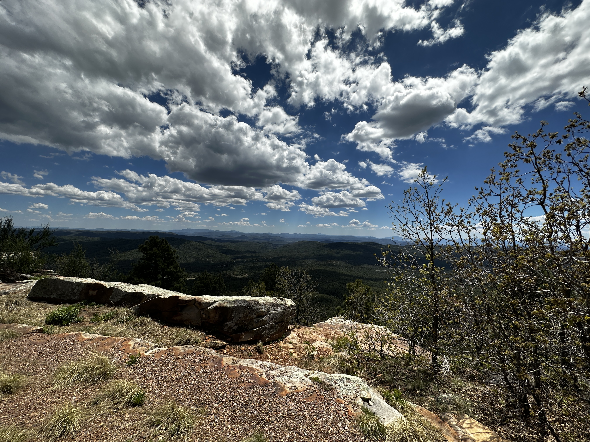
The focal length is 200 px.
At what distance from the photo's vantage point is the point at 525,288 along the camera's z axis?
5.21 meters

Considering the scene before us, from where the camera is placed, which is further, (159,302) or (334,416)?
(159,302)

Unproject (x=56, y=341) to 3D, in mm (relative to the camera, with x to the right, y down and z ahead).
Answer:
(-8667, 4383, 7246)

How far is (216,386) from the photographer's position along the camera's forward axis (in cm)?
600

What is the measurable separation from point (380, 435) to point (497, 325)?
5411 mm

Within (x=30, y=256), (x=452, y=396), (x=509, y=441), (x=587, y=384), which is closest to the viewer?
(x=587, y=384)

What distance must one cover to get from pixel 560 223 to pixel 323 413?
24.6 ft

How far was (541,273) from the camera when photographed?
5047 millimetres

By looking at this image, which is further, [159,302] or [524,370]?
[159,302]

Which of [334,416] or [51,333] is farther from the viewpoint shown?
[51,333]

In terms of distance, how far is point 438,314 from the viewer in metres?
6.78

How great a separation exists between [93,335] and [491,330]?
571 inches

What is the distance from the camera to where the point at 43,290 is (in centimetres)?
1176

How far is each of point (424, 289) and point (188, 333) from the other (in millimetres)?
10451

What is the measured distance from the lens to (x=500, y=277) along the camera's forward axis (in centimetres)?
614

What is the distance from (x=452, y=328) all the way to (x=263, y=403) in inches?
249

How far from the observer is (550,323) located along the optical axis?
16.0ft

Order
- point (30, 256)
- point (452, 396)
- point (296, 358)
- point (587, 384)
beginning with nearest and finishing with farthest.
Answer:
point (587, 384)
point (452, 396)
point (296, 358)
point (30, 256)

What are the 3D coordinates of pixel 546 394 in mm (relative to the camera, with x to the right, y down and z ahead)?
(7398, 5118, 5875)

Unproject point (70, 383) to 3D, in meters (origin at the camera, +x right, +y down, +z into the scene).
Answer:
(-6.04, 4.36, 5.36)

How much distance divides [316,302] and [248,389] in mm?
25748

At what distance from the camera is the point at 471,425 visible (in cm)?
573

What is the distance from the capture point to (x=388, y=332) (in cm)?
901
